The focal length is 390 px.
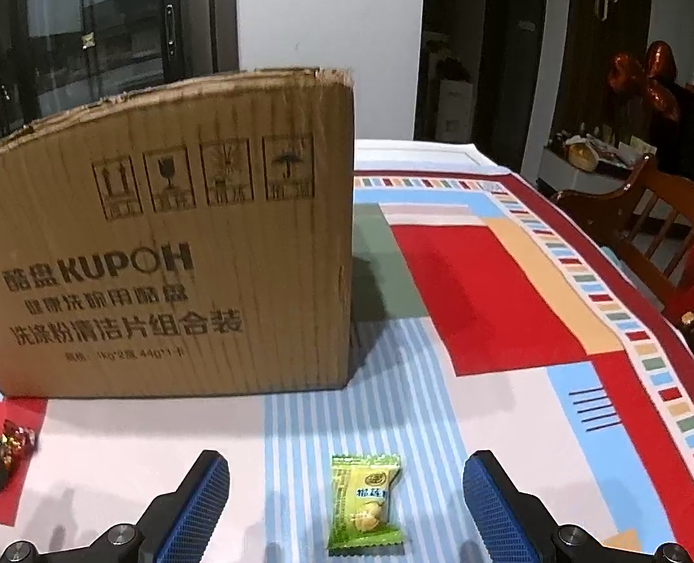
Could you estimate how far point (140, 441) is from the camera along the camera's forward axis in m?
0.17

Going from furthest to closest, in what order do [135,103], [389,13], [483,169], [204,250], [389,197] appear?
1. [389,13]
2. [483,169]
3. [389,197]
4. [204,250]
5. [135,103]

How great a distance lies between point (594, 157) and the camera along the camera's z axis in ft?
5.90

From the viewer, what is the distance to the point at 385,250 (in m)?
0.33

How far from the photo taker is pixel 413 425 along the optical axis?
0.19 metres

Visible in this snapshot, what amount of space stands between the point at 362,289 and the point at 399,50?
1.20 meters

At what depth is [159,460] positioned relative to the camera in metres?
0.17

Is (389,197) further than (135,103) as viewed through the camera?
Yes

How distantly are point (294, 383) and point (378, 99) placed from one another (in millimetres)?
1277

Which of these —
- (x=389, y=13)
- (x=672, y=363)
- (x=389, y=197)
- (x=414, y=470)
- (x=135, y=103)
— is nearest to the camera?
(x=135, y=103)

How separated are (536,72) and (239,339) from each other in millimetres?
2820

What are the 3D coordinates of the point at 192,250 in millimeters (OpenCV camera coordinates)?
(-59, -13, 144)

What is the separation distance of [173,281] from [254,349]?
50mm

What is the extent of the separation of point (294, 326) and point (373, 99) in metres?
1.28

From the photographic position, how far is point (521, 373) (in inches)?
8.48

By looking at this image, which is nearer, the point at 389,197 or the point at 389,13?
the point at 389,197

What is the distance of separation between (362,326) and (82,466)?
18.8 cm

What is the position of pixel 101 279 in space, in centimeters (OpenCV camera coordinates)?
(-10.4, -0.5, 14.5)

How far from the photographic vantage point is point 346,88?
119 millimetres

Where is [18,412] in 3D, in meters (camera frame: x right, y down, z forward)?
(-0.213, 0.073, 0.177)

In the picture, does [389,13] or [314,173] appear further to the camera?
[389,13]

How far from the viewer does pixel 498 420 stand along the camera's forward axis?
0.621 ft

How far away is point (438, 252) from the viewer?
0.33m
